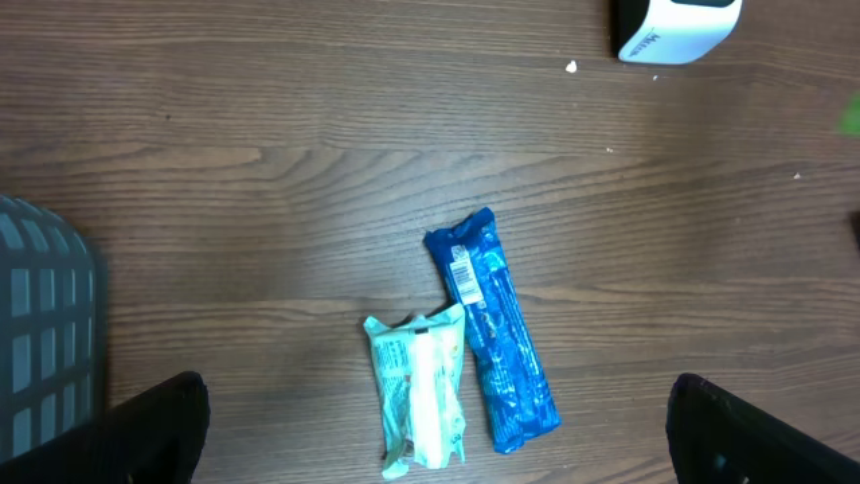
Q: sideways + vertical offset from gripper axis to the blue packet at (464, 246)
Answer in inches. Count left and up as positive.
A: [-1.0, -3.3]
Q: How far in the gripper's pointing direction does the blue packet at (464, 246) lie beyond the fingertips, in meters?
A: 0.244
